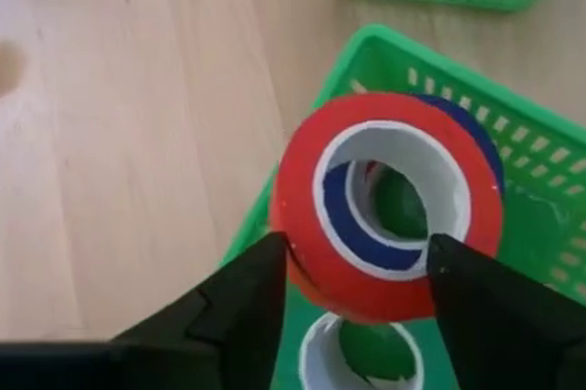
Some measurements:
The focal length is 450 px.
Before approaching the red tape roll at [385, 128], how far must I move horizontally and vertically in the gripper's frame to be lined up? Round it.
right 1cm; up 3cm
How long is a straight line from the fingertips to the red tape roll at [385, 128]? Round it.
3cm
